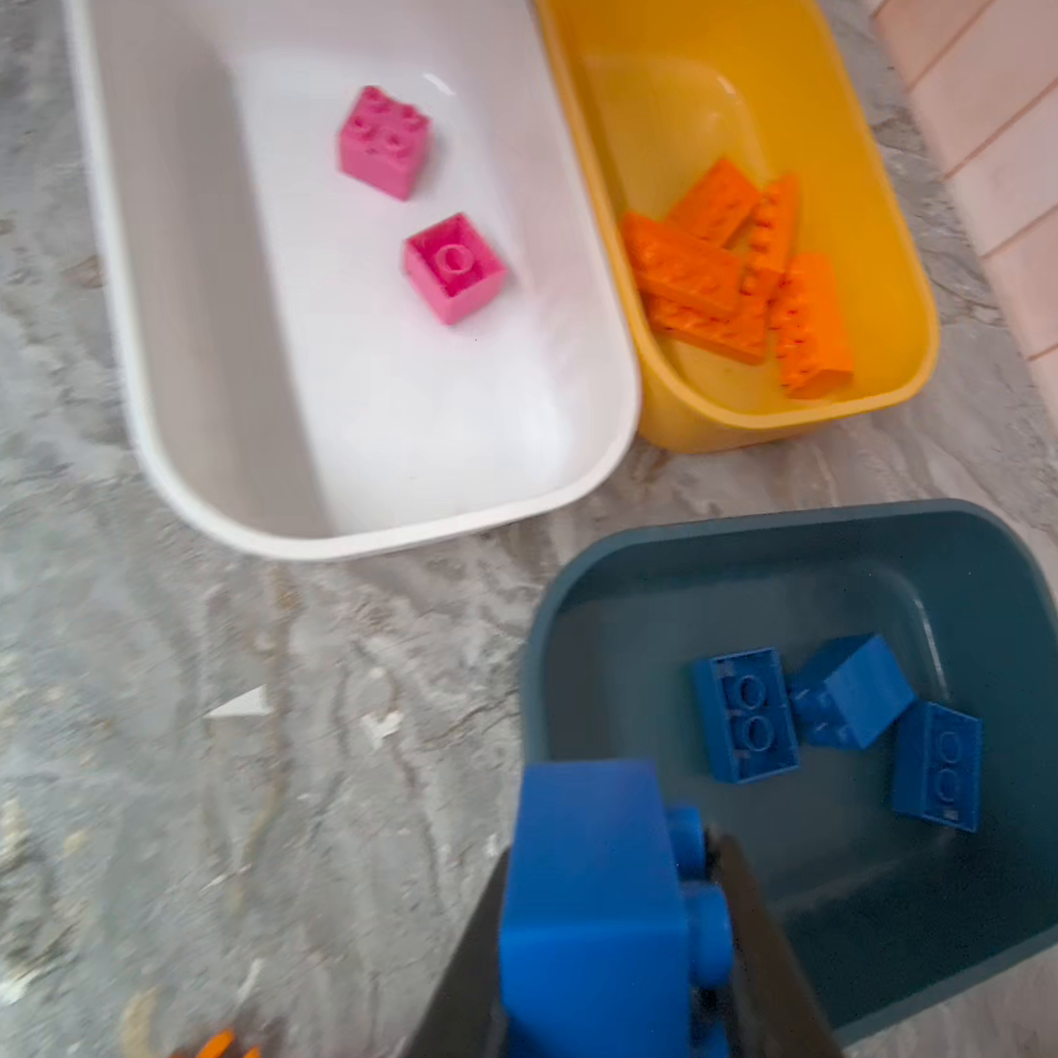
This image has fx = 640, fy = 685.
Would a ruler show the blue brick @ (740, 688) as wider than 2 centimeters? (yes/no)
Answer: Yes
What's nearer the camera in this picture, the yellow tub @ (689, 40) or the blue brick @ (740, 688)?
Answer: blue brick
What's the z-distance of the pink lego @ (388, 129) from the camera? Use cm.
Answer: 28.6
